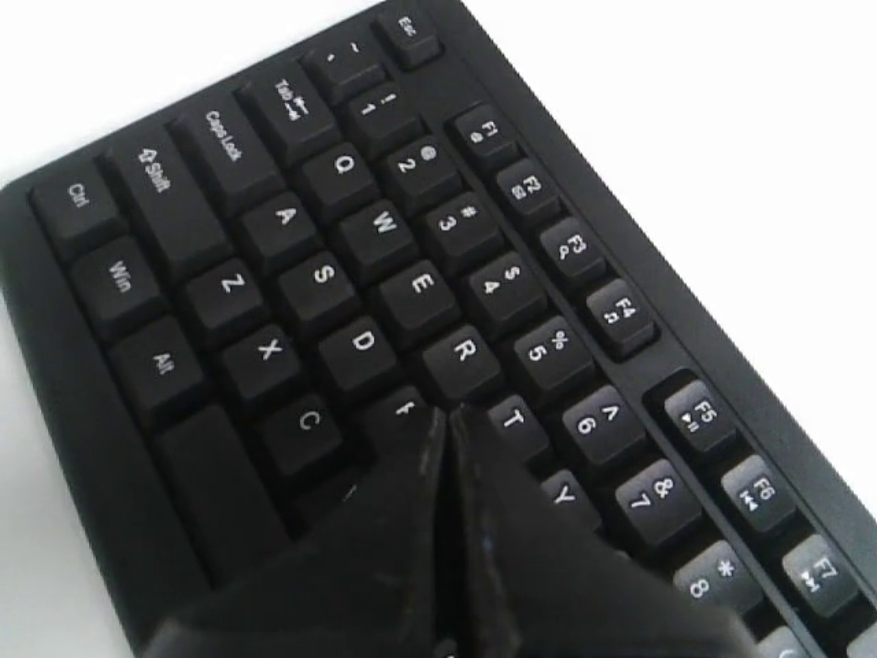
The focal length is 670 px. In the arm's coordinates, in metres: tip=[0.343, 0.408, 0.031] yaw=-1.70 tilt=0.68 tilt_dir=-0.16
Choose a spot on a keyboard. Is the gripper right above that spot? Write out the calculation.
Keyboard: pixel (361, 233)
Going straight down, the gripper lands at: (439, 497)
Gap right in the picture: about -0.020 m
Gap up in the picture: about 0.060 m
Picture right, in the arm's axes = (cos(yaw), sin(yaw)) = (cos(-1.70), sin(-1.70)) = (-0.129, -0.992)
Picture up, in the arm's axes = (-sin(yaw), cos(yaw)) = (0.992, -0.129)
Move = gap right * picture right + gap up * picture up = -0.020 * (-0.129, -0.992) + 0.060 * (0.992, -0.129) = (0.062, 0.012) m
New position = tip + move = (0.343, 0.408) + (0.062, 0.012) = (0.405, 0.420) m
Length of the move = sqrt(0.062^2 + 0.012^2) = 0.063 m
Lined up (within 0.02 m)? 0.063 >= 0.02, so no
